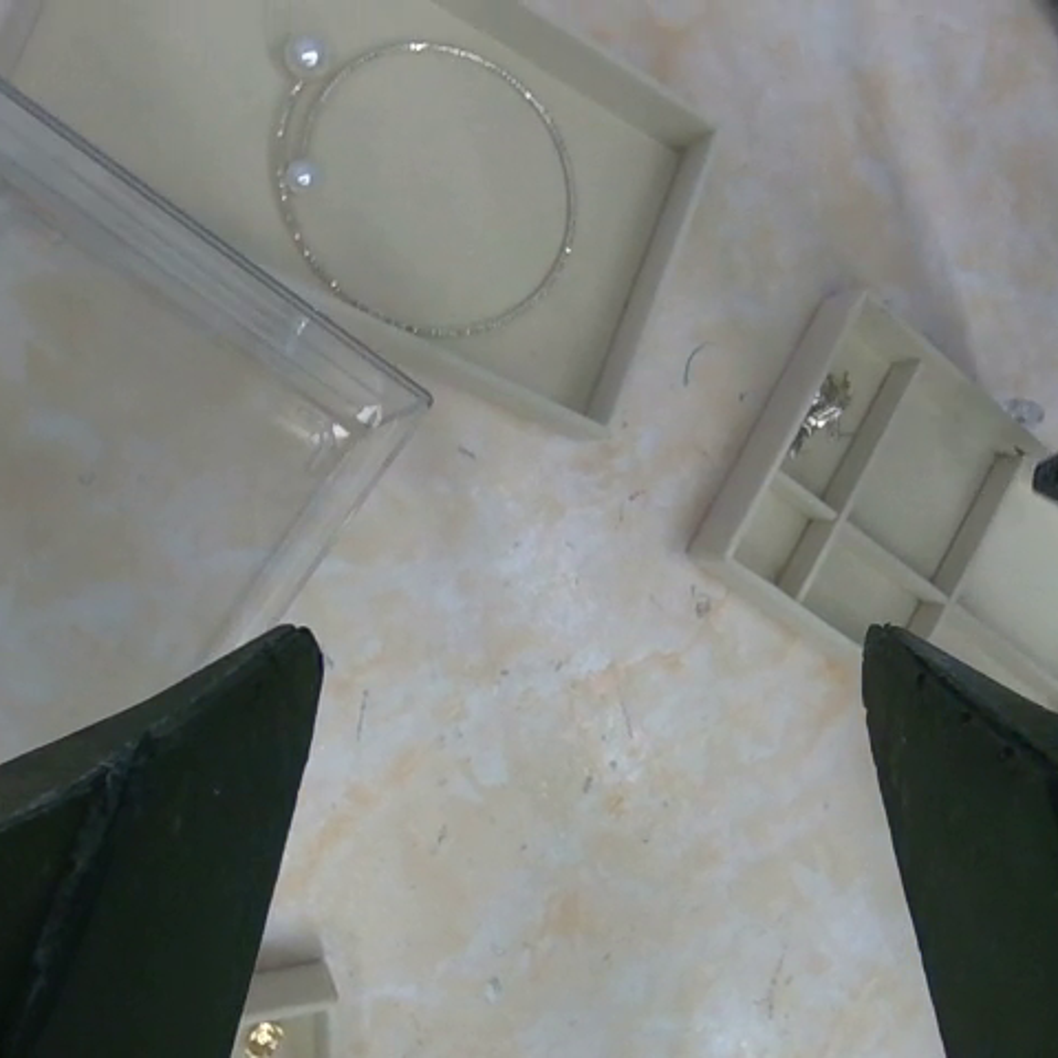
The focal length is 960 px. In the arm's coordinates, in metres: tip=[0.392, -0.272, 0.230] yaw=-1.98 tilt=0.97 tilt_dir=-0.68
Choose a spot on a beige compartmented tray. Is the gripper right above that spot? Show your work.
Beige compartmented tray: at (891, 527)
Spot straight below the gripper: (377, 611)
Offset right in the image ≈ 0.235 m
Offset up in the image ≈ 0.036 m
Image right, in the arm's axes = (cos(yaw), sin(yaw)) = (cos(-1.98), sin(-1.98)) = (-0.398, -0.917)
Image up, in the arm's axes = (-sin(yaw), cos(yaw)) = (0.917, -0.398)
Move = offset right × image right + offset up × image up = 0.235 × (-0.398, -0.917) + 0.036 × (0.917, -0.398) = (-0.061, -0.230) m
New position = tip + move = (0.392, -0.272) + (-0.061, -0.230) = (0.331, -0.502) m
Length of the move = √((-0.061)² + (-0.230)²) = 0.238 m
Lined up (within 0.02 m)? 0.238 ≥ 0.02, so no
